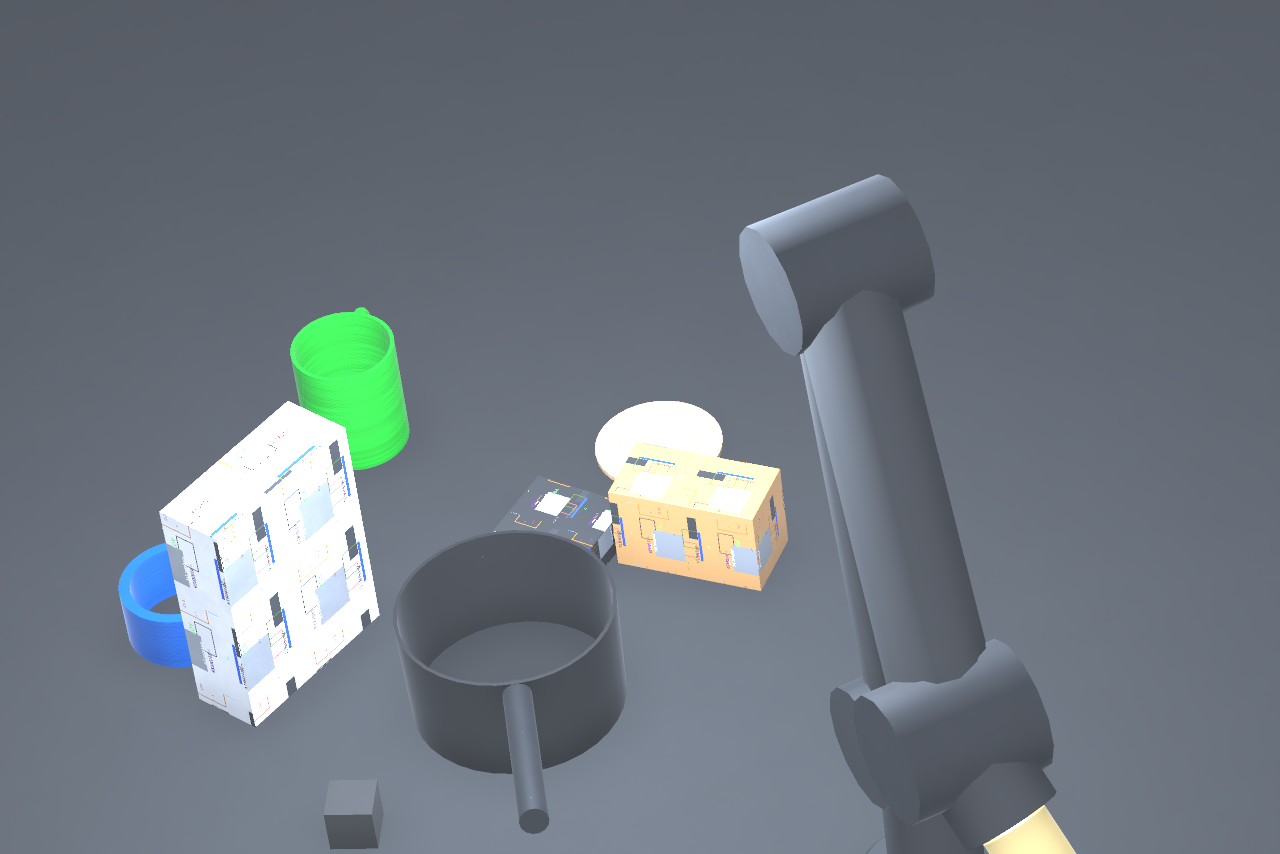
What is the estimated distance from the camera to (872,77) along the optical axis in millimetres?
4825

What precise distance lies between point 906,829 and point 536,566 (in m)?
0.457

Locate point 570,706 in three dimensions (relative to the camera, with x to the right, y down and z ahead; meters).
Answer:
(-0.052, 0.209, 4.206)

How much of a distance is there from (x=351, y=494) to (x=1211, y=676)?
0.666 meters

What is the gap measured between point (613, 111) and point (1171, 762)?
0.933 metres

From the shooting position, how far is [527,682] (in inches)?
164.24

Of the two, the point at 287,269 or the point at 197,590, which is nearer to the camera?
the point at 197,590

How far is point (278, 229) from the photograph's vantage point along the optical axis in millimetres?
4753

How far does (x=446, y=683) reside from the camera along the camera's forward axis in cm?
418.6

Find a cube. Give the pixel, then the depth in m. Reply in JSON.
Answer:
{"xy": [353, 814], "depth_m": 4.169}

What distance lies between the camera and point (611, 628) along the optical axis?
421.3 centimetres

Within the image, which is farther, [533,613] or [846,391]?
[533,613]

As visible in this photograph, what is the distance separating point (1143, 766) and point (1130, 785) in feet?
0.071

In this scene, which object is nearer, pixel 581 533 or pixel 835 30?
pixel 581 533

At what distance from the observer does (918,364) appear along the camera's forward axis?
4.539m

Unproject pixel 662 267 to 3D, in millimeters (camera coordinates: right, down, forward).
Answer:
(19, -132, 4663)

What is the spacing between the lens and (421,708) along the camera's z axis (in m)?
4.239

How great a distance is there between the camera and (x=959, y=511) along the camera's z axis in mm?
4403
